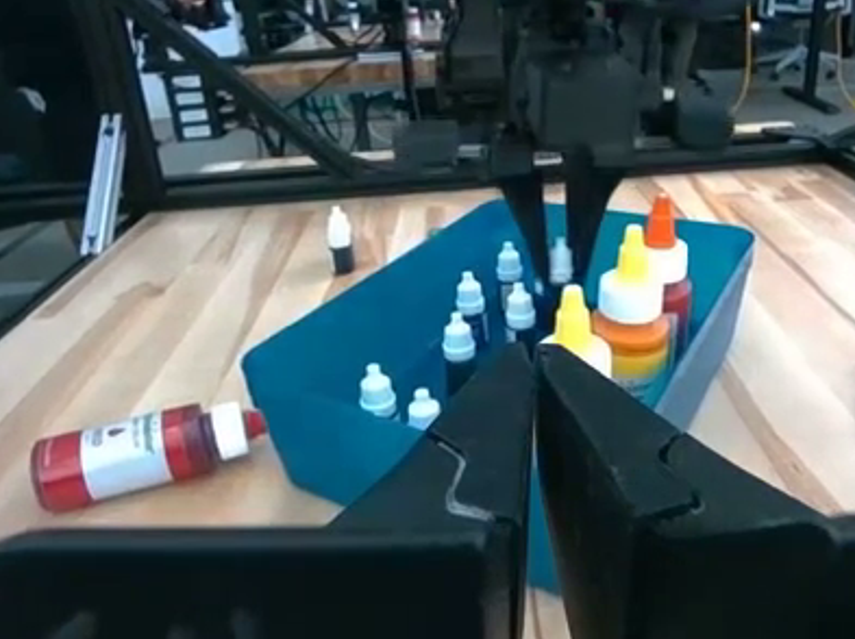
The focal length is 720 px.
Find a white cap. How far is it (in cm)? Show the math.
Pixel: (225, 416)
Opposite edges: (223, 403), (234, 458)
Span in the image = √((234 - 223)² + (458 - 403)²) = 56 px
Real span ≈ 2.8 cm
Depth = focal length · real span / span in the image = 720 · 2.8 / 56 = 36.0 cm
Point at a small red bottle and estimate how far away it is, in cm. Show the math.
Pixel: (162, 448)
Opposite edges: (139, 416), (157, 486)
Span in the image = √((157 - 139)² + (486 - 416)²) = 72 px
Real span ≈ 3.4 cm
Depth = focal length · real span / span in the image = 720 · 3.4 / 72 = 34.0 cm
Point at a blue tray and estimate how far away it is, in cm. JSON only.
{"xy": [375, 327], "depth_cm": 40.3}
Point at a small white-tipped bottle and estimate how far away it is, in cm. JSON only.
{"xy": [340, 229], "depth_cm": 56.7}
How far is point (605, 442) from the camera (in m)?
0.07
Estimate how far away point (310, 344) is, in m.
0.36
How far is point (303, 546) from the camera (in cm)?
3.4
